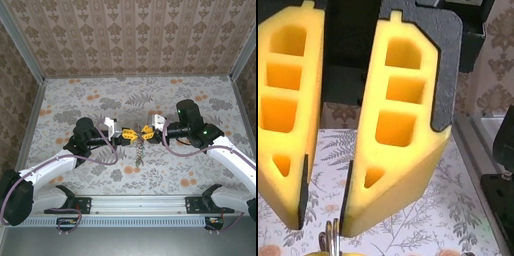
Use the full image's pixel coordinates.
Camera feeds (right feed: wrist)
Q1. What is the depth value of pixel (452, 156)?
A1. 0.627m

Q2. What is the depth value of pixel (357, 70)?
A2. 0.162m

Q3. What is the depth value of pixel (503, 37)?
A3. 0.709m

Q4. What is the depth value of pixel (366, 190)?
A4. 0.103m

Q5. What is the depth value of pixel (307, 83)?
A5. 0.111m

Q6. What is the depth value of pixel (351, 207)?
A6. 0.101m

Q7. Quick one: depth of pixel (364, 146)?
A7. 0.106m

Q8. need distance pixel (364, 146) to pixel (452, 156)
A8. 0.533m

